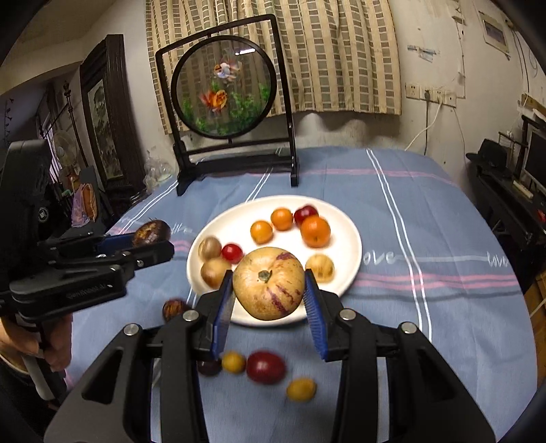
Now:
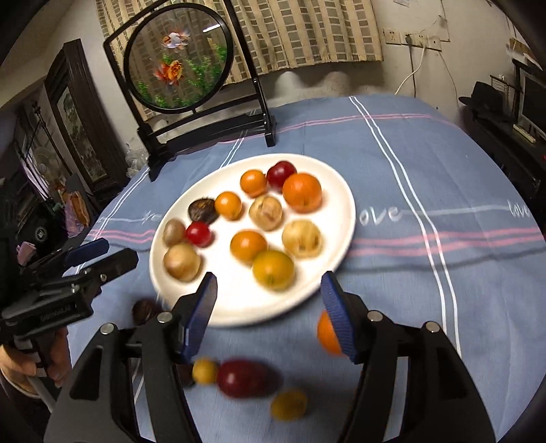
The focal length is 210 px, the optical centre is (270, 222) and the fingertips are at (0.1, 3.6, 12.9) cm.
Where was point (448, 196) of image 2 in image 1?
[435, 247]
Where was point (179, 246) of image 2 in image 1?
[216, 260]
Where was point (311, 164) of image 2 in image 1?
[329, 209]
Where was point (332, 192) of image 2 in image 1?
[344, 234]
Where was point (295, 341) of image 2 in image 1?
[307, 342]
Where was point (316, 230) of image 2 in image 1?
[331, 263]
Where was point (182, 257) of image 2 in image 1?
[218, 269]
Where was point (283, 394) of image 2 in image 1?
[296, 381]
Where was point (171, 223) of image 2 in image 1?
[210, 239]
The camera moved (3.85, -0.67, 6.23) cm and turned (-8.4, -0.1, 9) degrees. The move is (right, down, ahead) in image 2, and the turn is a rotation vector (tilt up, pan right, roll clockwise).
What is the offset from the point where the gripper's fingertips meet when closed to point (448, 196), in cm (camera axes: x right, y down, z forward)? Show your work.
In image 1: (435, 247)
Lens distortion: too large to triangulate
Estimated depth ≈ 19.1 cm
Right of the camera ≈ 22.4 cm
Down from the camera ≈ -3.3 cm
Offset = (right, down, depth) − fingertips = (22.4, -3.3, 19.1) − (0.1, 3.6, 12.9) = (22.3, -6.9, 6.2) cm
If I closed now, would that point be between the fingertips? no
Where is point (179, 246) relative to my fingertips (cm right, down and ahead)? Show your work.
In image 1: (216, 260)
Lens distortion: too large to triangulate
Estimated depth ≈ 22.4 cm
Right of the camera ≈ -10.4 cm
Down from the camera ≈ 2.7 cm
Offset = (right, down, depth) − fingertips = (-10.4, 2.7, 22.4) − (0.1, 3.6, 12.9) = (-10.5, -0.9, 9.5) cm
If I closed now, would that point be between the fingertips? no
